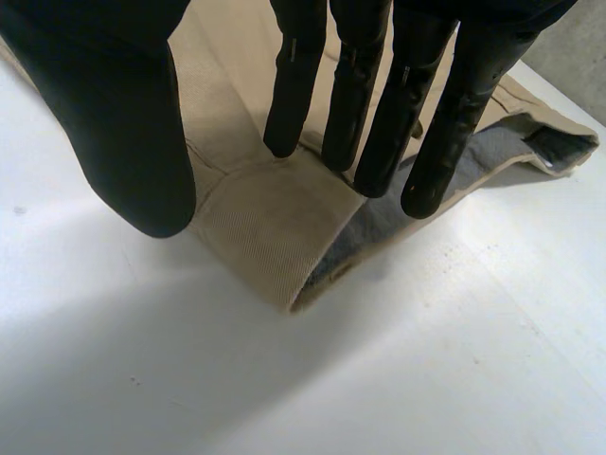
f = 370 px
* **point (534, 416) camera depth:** 14.3 centimetres.
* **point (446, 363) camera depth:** 14.1 centimetres.
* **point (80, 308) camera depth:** 10.7 centimetres.
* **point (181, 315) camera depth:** 11.5 centimetres.
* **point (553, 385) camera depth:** 15.7 centimetres.
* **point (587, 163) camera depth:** 38.4 centimetres.
